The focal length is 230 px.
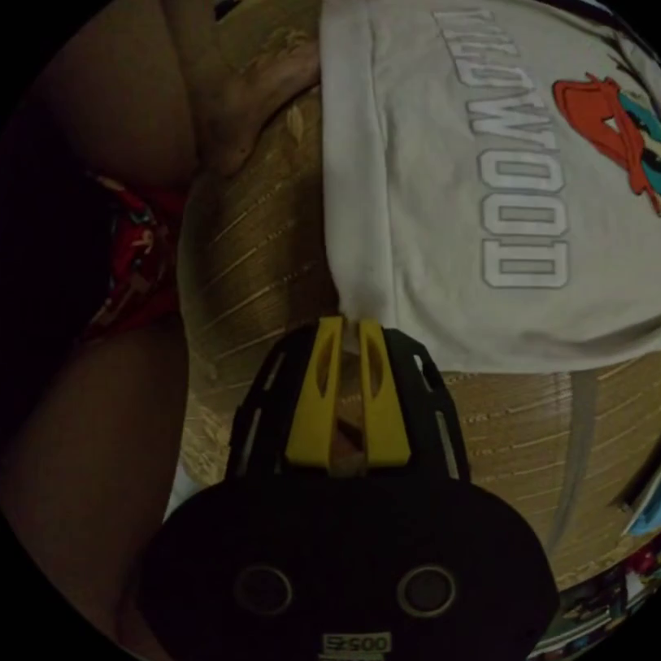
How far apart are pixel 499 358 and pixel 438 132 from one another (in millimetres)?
178

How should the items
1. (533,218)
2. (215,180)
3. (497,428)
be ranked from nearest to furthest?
1. (533,218)
2. (497,428)
3. (215,180)

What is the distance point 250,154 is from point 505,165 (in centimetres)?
24.1

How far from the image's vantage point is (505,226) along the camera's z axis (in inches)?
4.68

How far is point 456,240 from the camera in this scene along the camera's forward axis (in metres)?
0.136

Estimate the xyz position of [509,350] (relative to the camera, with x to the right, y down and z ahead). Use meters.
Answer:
(0.135, 0.015, 0.139)

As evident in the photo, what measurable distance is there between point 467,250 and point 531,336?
81mm

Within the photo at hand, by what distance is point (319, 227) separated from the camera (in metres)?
0.186

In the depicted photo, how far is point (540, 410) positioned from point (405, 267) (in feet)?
0.581

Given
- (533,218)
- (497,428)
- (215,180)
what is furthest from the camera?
(215,180)

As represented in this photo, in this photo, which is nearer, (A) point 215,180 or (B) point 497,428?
(B) point 497,428

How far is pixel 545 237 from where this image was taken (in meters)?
0.107

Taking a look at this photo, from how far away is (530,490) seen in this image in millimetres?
152

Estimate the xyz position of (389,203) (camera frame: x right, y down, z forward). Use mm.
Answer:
(41, -92, 147)

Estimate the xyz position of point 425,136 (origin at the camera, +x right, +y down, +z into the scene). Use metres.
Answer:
(0.066, -0.143, 0.121)

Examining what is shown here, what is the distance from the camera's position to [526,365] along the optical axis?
0.137 m

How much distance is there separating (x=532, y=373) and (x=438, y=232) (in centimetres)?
13.9

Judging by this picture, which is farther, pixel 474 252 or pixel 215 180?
pixel 215 180

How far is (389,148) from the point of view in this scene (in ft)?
0.437

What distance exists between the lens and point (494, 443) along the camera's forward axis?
0.544 ft

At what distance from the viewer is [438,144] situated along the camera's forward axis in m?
0.120

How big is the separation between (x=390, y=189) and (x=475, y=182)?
0.062m
